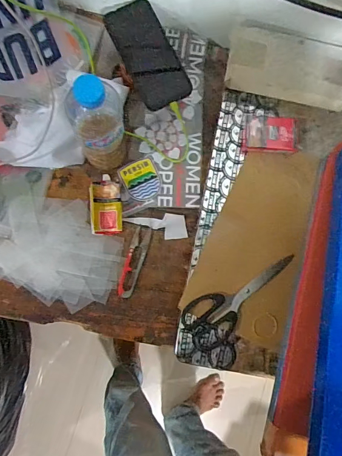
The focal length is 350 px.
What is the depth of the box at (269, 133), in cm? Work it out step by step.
Endpoints: (243, 134), (297, 134)
True span ≈ 8.4 cm
Apparent span = 297 − 243 = 54 px
Depth = focal length × true span / apparent span = 350 × 8.4 / 54 = 54.4 cm
